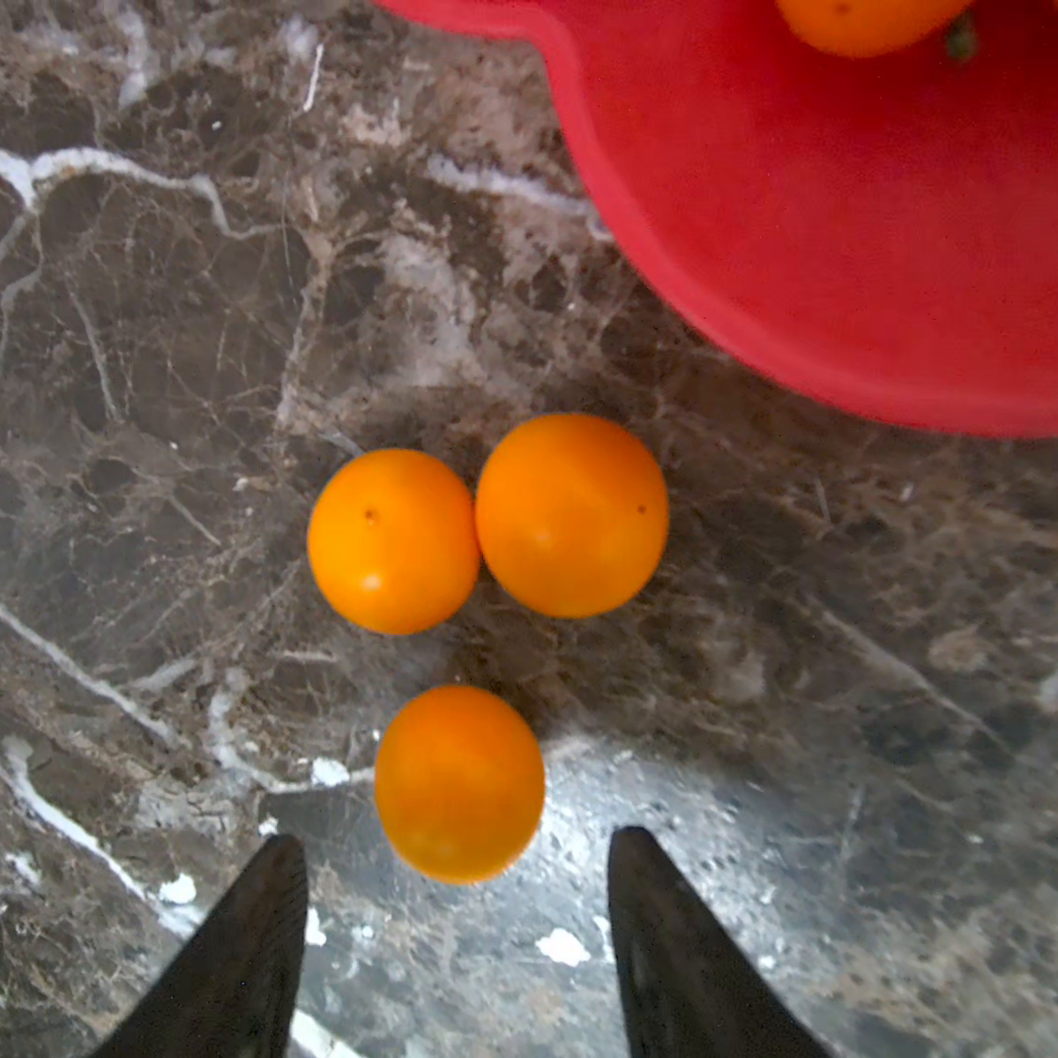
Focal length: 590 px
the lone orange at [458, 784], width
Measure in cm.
3.2cm
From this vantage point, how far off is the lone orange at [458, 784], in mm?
103mm
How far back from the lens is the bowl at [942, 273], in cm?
6.9cm
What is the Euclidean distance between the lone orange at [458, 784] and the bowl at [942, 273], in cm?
9.5cm
